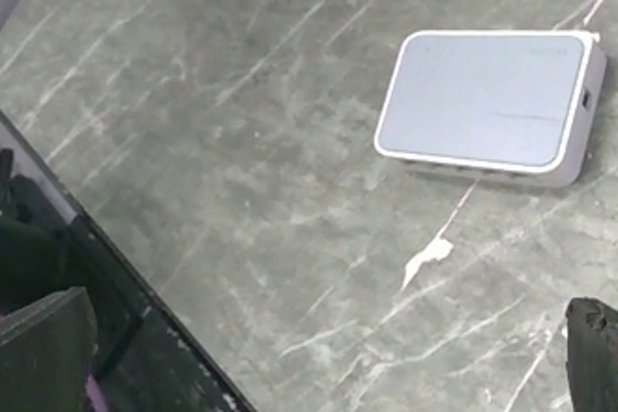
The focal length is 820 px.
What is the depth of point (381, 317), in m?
0.411
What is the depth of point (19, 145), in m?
0.646
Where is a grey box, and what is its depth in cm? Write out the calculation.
Location: (489, 102)
Endpoints: (480, 176), (500, 31)
Size in pixels = √((500 − 480)² + (176 − 31)²) = 146 px
Actual size ≈ 7.3 cm
Distance = focal length × actual size ÷ size in pixels = 820 × 7.3 ÷ 146 = 41.0 cm
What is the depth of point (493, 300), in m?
0.379
